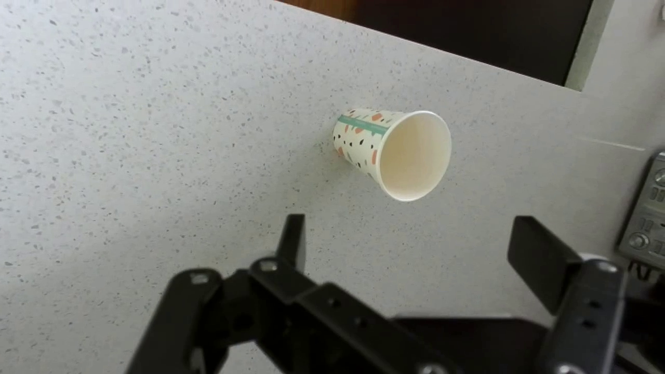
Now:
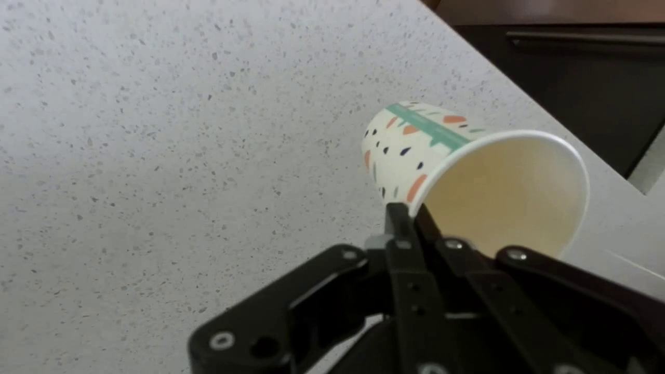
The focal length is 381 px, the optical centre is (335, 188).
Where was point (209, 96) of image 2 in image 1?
[233, 145]
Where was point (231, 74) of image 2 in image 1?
[242, 124]
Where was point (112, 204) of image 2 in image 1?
[195, 235]
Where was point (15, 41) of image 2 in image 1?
[109, 157]
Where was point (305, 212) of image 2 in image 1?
[320, 197]
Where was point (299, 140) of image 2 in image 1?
[300, 150]
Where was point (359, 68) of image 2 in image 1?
[325, 86]
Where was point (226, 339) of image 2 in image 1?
on the gripper
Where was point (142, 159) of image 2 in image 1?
[204, 200]
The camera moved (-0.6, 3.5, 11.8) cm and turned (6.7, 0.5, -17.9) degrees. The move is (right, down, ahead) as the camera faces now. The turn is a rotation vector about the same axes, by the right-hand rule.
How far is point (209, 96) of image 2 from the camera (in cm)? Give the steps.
Match in image 1: (233, 145)
Lens distortion: small
With the camera's turn undone = (233, 145) rotated by (-6.7, -0.5, 17.9) degrees = (242, 160)
Shift in y = 160 - 96 = 64 px
Pixels from centre = 160 - 188 = -28 px
Depth = (focal length × move down - pixels from centre × move ahead) / shift = (381 × 3.5 - (-28) × 11.8) / 64 = (1333.5 - (-330.4)) / 64 = 1663.9 / 64 = 26.0 cm
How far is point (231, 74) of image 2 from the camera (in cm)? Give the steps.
Match in image 1: (242, 124)
Lens distortion: small
With the camera's turn undone = (242, 124) rotated by (-6.7, -0.5, 17.9) degrees = (257, 143)
Shift in y = 143 - 74 = 69 px
Pixels from centre = 143 - 188 = -45 px
Depth = (focal length × move down - pixels from centre × move ahead) / shift = (381 × 3.5 - (-45) × 11.8) / 69 = (1333.5 - (-531)) / 69 = 1864.5 / 69 = 27.0 cm
